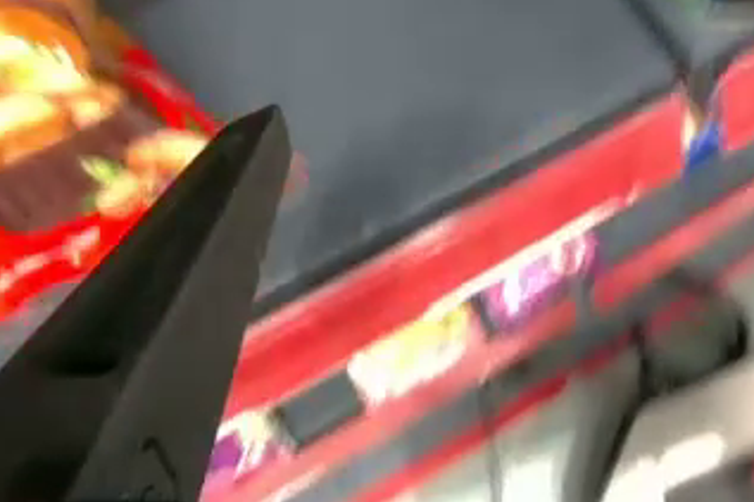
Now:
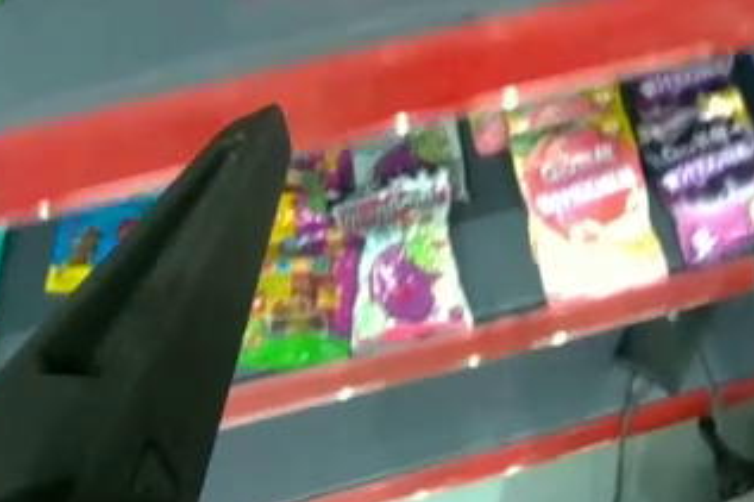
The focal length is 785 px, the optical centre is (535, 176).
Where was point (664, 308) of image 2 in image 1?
[490, 365]
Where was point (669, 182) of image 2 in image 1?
hidden
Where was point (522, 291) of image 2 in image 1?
[337, 402]
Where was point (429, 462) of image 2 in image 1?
out of view
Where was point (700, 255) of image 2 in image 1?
[511, 316]
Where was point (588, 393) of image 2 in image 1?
[447, 411]
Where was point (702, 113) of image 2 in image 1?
hidden
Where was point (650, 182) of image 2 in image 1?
hidden
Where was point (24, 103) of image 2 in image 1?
out of view
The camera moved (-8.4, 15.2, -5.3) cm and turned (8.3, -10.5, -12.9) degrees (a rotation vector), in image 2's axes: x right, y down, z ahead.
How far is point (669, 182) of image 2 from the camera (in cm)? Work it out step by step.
Match in image 1: hidden, so can't triangulate
Estimated depth ~ 73.1 cm
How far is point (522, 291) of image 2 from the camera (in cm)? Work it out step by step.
Match in image 1: (337, 402)
Lens distortion: small
With the camera's turn undone = (337, 402) rotated by (-8.3, 10.5, 12.9) degrees = (419, 484)
Parallax in y = 484 - 291 = 193 px
Pixels from centre = 484 - 176 = 308 px
Depth = (focal length * move down - pixels from centre * move ahead) / parallax = (785 * 15.2 - 308 * (-5.3)) / 193 = (11932 - (-1632.4)) / 193 = 13564.4 / 193 = 70.3 cm
